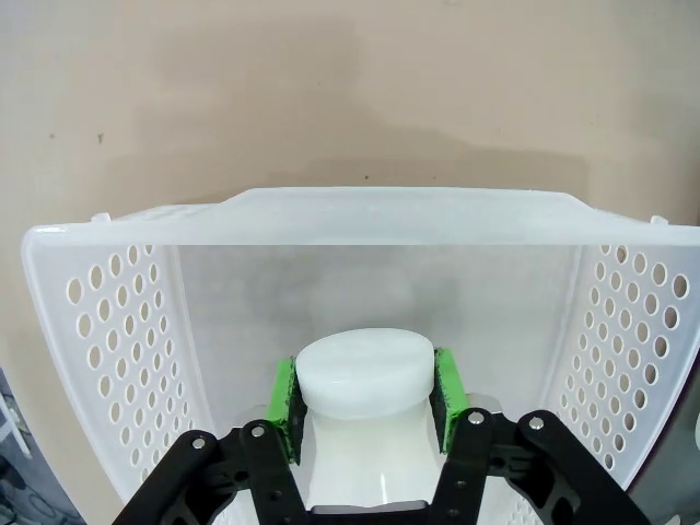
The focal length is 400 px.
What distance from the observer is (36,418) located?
0.678 feet

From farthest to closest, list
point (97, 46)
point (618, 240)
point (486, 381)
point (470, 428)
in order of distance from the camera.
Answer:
point (486, 381) → point (97, 46) → point (470, 428) → point (618, 240)

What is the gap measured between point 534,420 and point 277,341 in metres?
0.114

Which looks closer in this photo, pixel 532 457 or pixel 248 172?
pixel 532 457

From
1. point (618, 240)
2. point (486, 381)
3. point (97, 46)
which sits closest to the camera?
point (618, 240)

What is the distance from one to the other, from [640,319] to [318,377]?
0.408 feet

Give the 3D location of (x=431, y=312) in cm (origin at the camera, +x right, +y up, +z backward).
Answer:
(3.6, -1.9, -16.9)

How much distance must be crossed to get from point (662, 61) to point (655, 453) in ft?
0.882

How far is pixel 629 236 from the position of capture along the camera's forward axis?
0.076 meters

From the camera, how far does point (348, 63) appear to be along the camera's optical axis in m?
0.135

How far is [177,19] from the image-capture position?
0.127 m

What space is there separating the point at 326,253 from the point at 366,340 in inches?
1.56

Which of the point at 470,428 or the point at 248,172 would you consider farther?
the point at 248,172

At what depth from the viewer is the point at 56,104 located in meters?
0.137

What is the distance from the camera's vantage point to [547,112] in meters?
0.139

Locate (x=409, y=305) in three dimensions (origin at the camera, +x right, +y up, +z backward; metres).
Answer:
(0.026, -0.016, -0.167)

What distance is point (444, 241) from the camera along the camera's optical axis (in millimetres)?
80

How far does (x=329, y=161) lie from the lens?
0.149 meters

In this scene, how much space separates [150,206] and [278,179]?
0.192 ft

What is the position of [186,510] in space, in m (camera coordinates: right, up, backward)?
(-0.043, -0.064, -0.084)

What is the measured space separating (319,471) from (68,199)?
0.165m

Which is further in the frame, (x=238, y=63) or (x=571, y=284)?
(x=571, y=284)

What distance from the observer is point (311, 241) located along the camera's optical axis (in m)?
0.080
